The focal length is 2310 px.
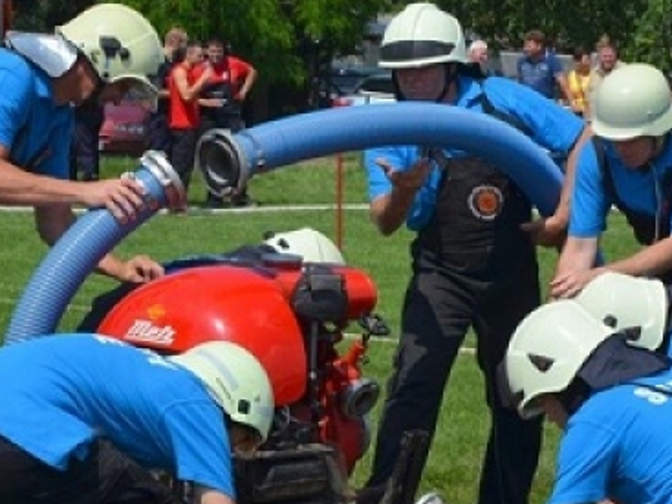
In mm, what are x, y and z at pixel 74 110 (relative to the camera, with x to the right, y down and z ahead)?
(-919, -495, 8175)

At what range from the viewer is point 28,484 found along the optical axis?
6.10 metres

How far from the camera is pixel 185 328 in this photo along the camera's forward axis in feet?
26.6

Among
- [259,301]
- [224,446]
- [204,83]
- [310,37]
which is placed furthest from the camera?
[310,37]

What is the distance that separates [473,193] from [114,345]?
295 centimetres

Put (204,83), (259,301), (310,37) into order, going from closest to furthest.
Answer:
(259,301)
(204,83)
(310,37)

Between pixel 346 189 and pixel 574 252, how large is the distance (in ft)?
66.8

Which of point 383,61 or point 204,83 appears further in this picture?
point 204,83

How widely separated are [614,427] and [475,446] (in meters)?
5.00

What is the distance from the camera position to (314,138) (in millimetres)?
8444

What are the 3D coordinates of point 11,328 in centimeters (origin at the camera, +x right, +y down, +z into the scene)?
(-112, 27, 803)

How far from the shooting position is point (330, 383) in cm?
863

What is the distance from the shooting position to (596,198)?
26.9 feet

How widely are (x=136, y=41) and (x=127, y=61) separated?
0.09 metres

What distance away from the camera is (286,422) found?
8345 millimetres

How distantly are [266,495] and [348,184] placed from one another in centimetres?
2128

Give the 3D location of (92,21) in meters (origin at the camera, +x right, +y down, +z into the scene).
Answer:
(-0.83, -0.79, 7.96)

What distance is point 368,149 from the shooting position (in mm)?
8717

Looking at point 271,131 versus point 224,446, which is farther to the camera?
point 271,131

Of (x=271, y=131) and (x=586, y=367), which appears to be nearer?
(x=586, y=367)

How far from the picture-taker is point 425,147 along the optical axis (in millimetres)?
8748

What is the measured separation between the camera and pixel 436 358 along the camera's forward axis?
29.7 feet

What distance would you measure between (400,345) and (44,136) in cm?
183
